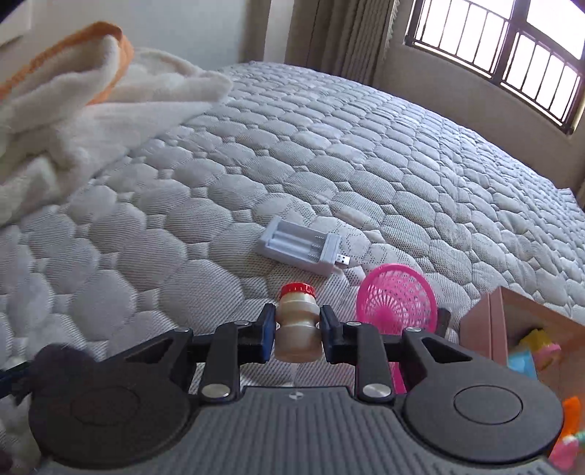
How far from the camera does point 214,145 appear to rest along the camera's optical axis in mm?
414

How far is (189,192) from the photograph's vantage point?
1.056 feet

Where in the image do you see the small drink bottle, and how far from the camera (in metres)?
[297, 325], 0.116 metres

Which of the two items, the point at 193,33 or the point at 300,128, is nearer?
the point at 300,128

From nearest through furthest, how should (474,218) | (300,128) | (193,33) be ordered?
1. (474,218)
2. (300,128)
3. (193,33)

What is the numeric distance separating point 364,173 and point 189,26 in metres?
0.960

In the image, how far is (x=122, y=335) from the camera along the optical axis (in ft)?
0.608

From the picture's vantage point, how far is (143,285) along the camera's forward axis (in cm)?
22.3

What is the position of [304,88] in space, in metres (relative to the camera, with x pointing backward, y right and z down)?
(-0.753, 0.025, -0.495)

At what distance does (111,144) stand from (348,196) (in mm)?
367

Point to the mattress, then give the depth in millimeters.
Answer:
(256, 154), 413 millimeters

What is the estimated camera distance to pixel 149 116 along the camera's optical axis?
1.244ft

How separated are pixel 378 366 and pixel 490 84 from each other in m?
2.012

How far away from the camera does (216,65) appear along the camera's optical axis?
991 mm

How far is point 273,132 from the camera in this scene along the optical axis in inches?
18.73

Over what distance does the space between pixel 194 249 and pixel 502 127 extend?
1.995 m

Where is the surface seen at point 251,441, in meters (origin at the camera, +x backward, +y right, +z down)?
(-0.042, -0.009, 0.038)

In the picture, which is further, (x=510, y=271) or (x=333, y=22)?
(x=333, y=22)

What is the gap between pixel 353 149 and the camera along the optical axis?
474 millimetres
